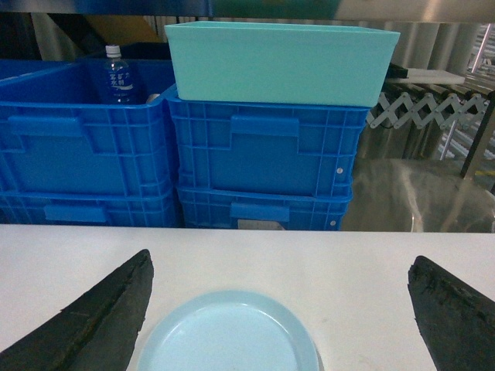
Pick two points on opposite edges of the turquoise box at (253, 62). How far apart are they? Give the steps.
Actual span ≈ 30.4 cm
Opposite edges: (172, 59), (388, 67)
Apparent span = √((388 - 172)² + (67 - 59)²) = 216 px
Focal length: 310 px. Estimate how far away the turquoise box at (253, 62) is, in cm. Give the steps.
Depth = focal length × actual span / apparent span = 310 × 30.4 / 216 = 43.6 cm
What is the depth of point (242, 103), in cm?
46.6
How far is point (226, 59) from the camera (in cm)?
43.2
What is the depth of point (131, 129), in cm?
46.3
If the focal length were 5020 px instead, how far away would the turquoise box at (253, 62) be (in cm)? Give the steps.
Depth = focal length × actual span / apparent span = 5020 × 30.4 / 216 = 706.5 cm
